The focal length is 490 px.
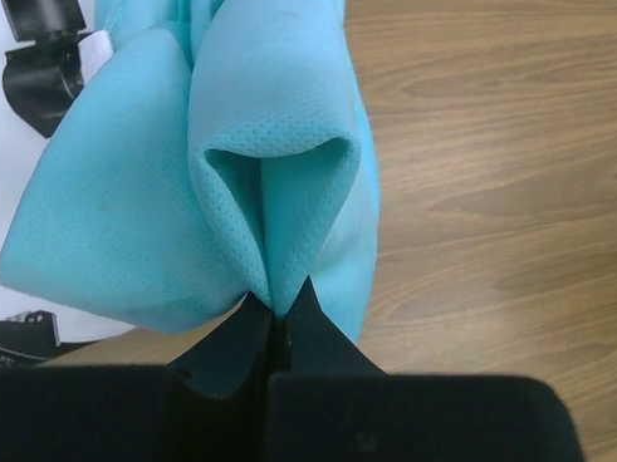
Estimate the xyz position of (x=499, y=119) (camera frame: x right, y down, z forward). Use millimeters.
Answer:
(156, -91, 399)

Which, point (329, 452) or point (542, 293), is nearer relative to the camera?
point (329, 452)

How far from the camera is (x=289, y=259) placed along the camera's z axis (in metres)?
0.112

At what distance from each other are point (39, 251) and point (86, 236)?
0.038 feet

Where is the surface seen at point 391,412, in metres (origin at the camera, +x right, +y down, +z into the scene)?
(0.005, 0.012, 0.032)

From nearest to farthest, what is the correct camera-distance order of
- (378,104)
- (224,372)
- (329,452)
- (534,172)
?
(329,452), (224,372), (378,104), (534,172)

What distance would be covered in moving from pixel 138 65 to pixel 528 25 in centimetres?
37.4

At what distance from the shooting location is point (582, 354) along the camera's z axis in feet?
1.428

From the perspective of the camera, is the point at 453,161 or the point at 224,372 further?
the point at 453,161

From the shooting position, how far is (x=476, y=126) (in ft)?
1.292

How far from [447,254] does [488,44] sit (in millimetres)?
173

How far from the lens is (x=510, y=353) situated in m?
0.414

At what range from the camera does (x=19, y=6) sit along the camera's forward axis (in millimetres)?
266

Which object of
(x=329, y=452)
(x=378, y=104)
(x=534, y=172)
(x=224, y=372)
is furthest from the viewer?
(x=534, y=172)

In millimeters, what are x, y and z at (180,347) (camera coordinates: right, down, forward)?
(-88, 79, 338)

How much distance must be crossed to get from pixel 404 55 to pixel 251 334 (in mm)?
330

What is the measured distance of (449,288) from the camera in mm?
394

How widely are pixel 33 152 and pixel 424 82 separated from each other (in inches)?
10.89

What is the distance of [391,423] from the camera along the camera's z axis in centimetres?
3.2

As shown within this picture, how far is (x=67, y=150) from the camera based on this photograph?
12.6 cm

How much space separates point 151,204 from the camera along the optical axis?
0.129m

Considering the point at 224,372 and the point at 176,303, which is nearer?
the point at 224,372

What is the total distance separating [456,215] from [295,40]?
30.5cm
